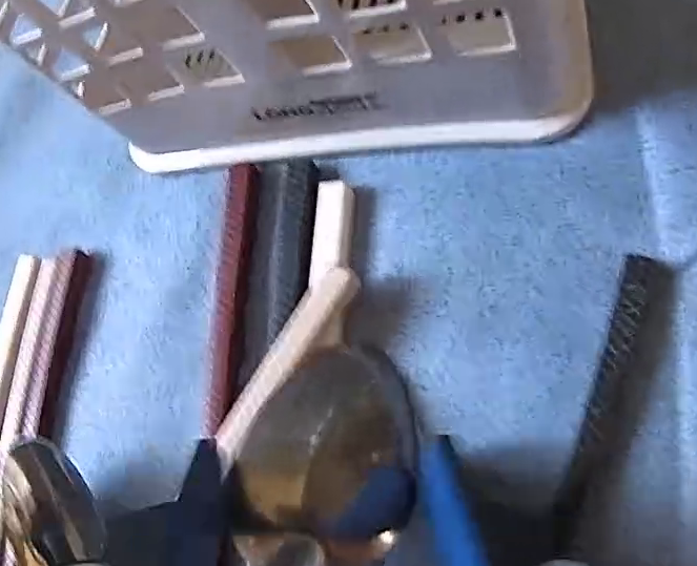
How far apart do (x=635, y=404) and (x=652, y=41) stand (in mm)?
93

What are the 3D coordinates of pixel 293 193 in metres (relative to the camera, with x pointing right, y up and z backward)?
(-0.014, 0.023, -0.165)

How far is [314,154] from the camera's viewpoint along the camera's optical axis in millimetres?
167

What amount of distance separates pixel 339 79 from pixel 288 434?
0.077 m

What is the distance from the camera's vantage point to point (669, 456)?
4.46 inches

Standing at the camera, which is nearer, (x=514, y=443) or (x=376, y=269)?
(x=514, y=443)

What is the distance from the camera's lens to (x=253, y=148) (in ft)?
0.565

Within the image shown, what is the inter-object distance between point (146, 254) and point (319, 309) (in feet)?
0.202

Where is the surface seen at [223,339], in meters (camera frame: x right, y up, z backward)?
(-0.030, -0.014, -0.155)

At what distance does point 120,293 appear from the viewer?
0.177 m

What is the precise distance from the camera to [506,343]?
134 mm

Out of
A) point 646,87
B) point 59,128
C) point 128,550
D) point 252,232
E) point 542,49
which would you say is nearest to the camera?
point 128,550

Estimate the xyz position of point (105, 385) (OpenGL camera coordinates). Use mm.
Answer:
(-66, -28, -166)

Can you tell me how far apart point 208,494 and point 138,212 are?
109mm

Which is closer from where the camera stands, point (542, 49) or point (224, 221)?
point (542, 49)

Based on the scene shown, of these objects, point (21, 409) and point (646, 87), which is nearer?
point (646, 87)

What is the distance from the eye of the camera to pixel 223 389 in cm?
15.0

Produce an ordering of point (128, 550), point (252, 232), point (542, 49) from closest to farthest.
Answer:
1. point (128, 550)
2. point (542, 49)
3. point (252, 232)

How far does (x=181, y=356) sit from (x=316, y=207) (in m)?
0.052

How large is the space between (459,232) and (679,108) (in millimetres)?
63

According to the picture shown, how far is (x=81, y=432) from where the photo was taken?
16.4 cm

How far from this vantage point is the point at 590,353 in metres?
0.127

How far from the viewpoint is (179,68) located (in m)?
0.143
